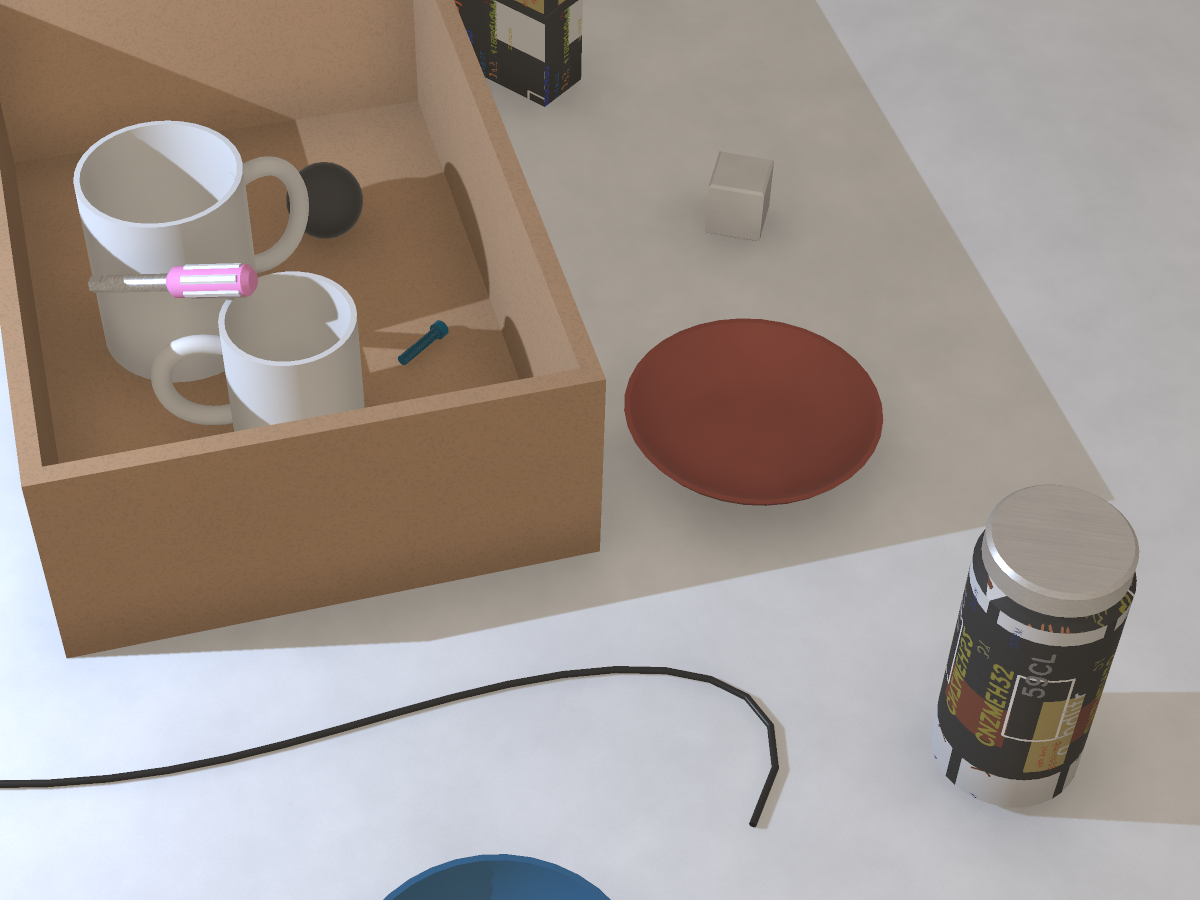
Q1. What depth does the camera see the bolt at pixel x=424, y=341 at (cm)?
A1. Its depth is about 112.5 cm.

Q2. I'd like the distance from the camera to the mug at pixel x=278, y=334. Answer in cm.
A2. Estimated at 106.9 cm.

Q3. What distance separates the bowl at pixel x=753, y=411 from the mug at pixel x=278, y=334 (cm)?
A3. Around 24.9 cm.

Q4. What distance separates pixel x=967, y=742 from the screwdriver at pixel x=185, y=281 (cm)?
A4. Around 43.2 cm.

